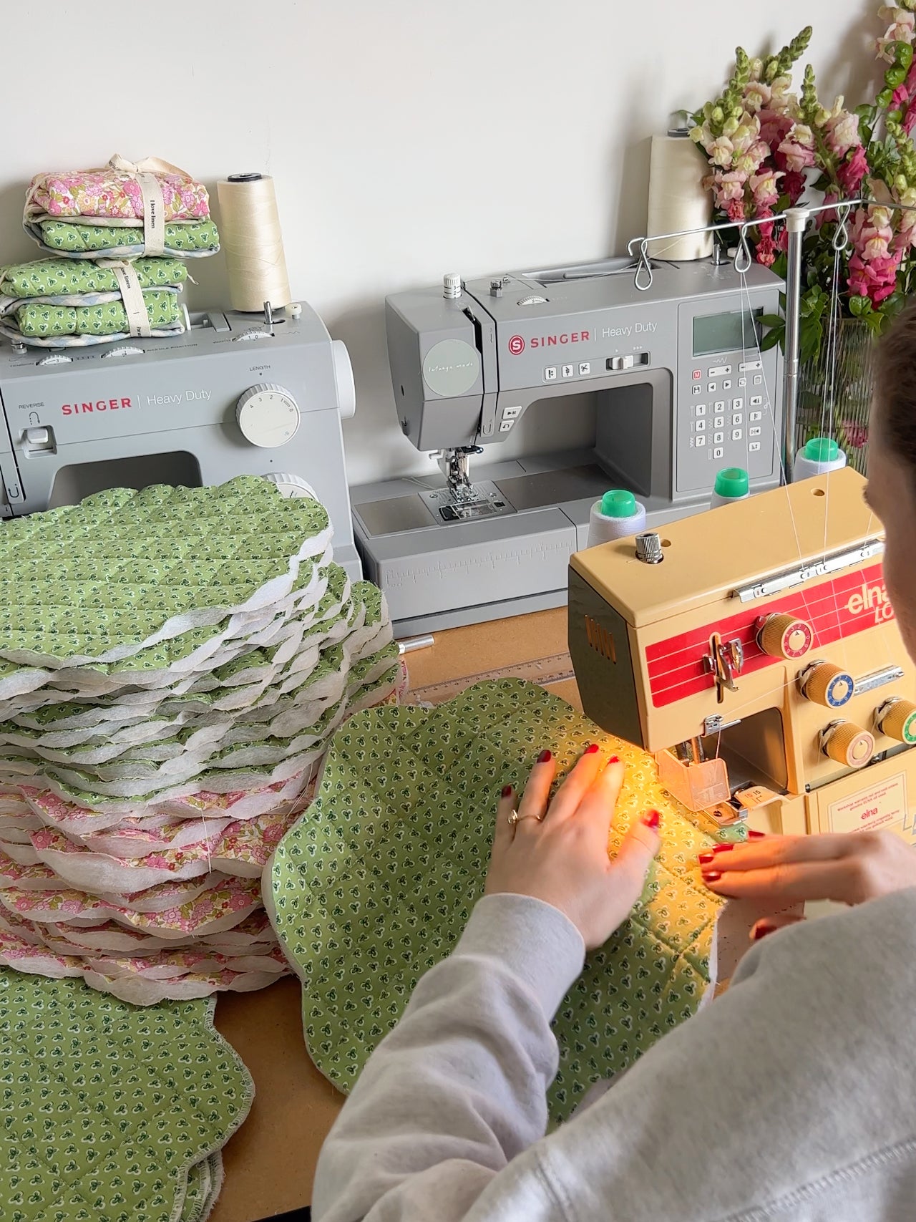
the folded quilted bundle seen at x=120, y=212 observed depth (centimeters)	152
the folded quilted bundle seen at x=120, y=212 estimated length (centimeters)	16
